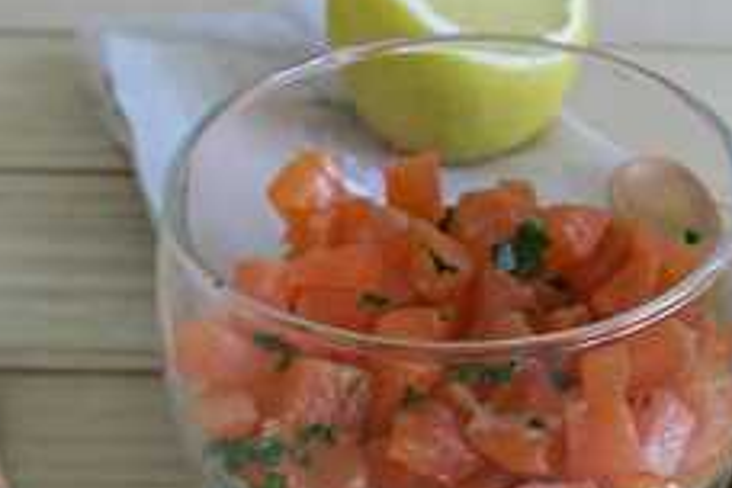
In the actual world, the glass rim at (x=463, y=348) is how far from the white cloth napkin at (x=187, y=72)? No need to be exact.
around 0.17 m

